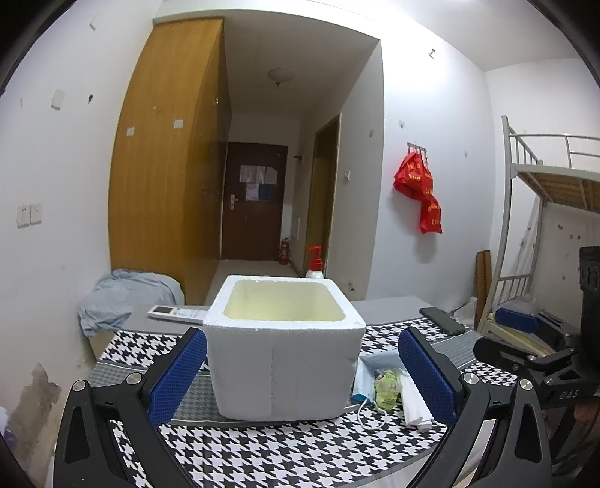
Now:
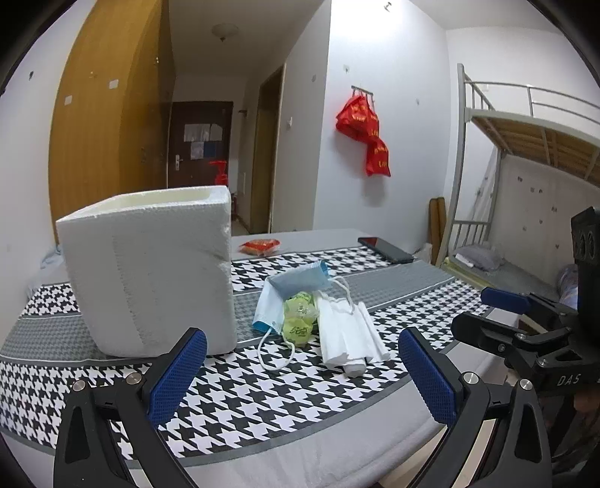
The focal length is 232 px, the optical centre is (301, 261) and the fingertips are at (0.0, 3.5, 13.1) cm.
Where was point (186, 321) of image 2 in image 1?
[312, 401]
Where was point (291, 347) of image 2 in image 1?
[384, 413]
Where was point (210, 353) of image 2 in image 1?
[323, 418]
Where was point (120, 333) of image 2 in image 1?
[252, 406]
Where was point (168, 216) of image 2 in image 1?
[325, 335]
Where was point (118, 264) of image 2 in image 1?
[270, 364]
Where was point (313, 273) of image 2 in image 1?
[399, 357]
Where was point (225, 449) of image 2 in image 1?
[343, 484]
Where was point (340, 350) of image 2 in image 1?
[417, 414]
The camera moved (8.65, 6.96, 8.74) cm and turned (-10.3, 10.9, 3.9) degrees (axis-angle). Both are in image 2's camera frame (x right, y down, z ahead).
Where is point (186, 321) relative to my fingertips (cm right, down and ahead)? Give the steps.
In image 1: (312, 401)
Lens distortion: too large to triangulate
Estimated depth: about 19.7 cm
Right of the camera: about -11.1 cm
Down from the camera: about 5.8 cm
From the fingertips = (right, down, depth) - fingertips = (-11.1, 5.8, 19.7) - (0.0, 3.5, 13.1) = (-11.1, 2.3, 6.6) cm
Between the fingers? no
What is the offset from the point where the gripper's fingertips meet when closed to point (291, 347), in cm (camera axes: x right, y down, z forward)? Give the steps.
In image 1: (384, 413)
Lens distortion: too large to triangulate
Estimated depth: about 23.3 cm
Right of the camera: about -1.1 cm
Down from the camera: about 9.1 cm
From the fingertips = (right, down, depth) - fingertips = (-1.1, 9.1, 23.3) - (0.0, 3.5, 13.1) = (-1.1, 5.6, 10.2) cm
Between the fingers? no
